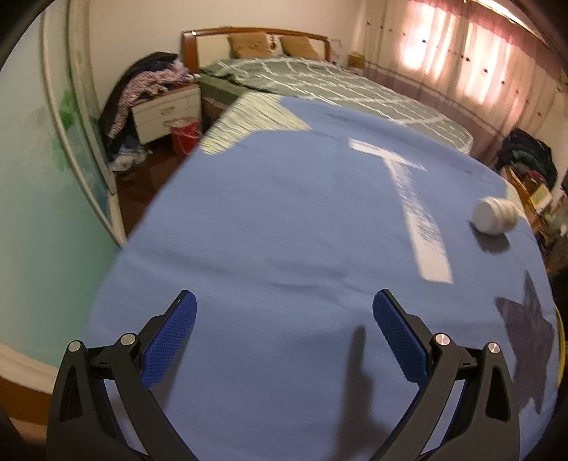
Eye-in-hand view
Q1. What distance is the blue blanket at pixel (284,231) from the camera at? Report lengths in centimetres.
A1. It's roughly 16.3 cm from the lens.

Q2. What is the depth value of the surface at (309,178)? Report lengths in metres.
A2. It's about 0.206 m away.

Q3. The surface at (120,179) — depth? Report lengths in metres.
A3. That's 1.381 m.

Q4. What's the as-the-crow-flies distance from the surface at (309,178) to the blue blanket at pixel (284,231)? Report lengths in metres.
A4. About 0.071 m apart.

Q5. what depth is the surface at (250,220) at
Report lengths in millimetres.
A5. Estimated at 167 mm.

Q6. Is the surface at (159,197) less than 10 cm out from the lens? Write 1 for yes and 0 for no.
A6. 0

